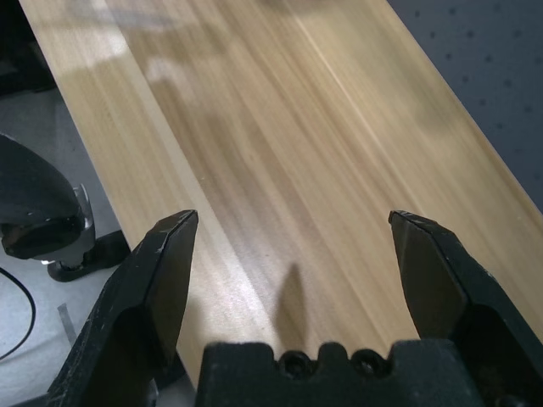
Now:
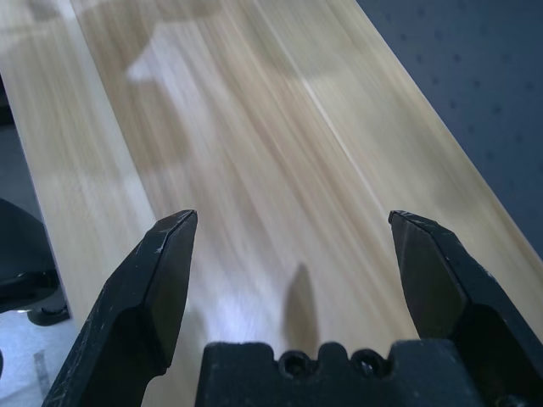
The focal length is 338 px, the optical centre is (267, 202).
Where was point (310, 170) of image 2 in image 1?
[306, 96]
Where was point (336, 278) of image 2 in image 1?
[330, 184]
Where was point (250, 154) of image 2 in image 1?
[252, 84]
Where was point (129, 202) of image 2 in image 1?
[152, 124]
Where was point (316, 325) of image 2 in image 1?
[314, 220]
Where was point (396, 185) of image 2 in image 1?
[381, 108]
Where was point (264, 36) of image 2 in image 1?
out of view
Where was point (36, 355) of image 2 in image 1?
[59, 308]
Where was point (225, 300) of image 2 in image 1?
[238, 201]
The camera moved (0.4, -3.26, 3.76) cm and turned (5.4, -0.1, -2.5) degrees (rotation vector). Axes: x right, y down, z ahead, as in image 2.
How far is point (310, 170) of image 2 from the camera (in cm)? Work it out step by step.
Same point in image 1: (306, 96)
Lens distortion: small
With the camera's turn undone = (306, 96) rotated by (-5.4, 0.1, 2.5) degrees = (309, 132)
Shift in y = 132 - 170 = -38 px
Pixels from centre = 132 - 202 = -70 px
Depth = (focal length * move down - pixels from centre * move ahead) / shift = (338 * (-3.26) - (-70) * 3.76) / (-38) = (-1101.88 - (-263.2)) / (-38) = -838.68 / (-38) = 22.1 cm
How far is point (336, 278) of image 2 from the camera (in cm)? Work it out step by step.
Same point in image 1: (330, 184)
Lens distortion: small
With the camera's turn undone = (330, 184) rotated by (-5.4, 0.1, 2.5) degrees = (331, 219)
Shift in y = 219 - 278 = -59 px
Pixels from centre = 219 - 202 = 17 px
Depth = (focal length * move down - pixels from centre * move ahead) / shift = (338 * (-3.26) - 17 * 3.76) / (-59) = (-1101.88 - 63.92) / (-59) = -1165.8 / (-59) = 19.8 cm
